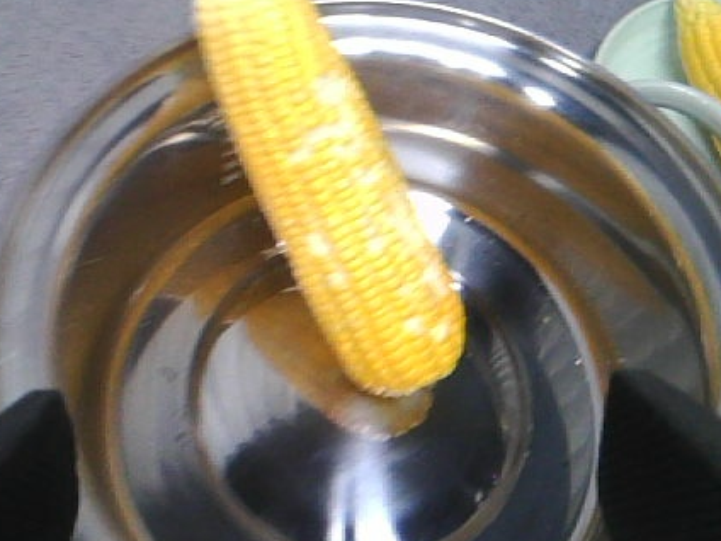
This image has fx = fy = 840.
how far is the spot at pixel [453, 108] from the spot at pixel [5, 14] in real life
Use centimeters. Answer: around 26.3 cm
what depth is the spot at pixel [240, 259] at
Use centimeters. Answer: around 34.2 cm
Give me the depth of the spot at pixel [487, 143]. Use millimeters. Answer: around 327 mm
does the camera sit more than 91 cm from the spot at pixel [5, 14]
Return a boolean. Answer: false
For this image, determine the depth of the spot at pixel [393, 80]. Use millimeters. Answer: around 310 mm
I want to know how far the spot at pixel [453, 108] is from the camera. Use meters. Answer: around 0.319 m
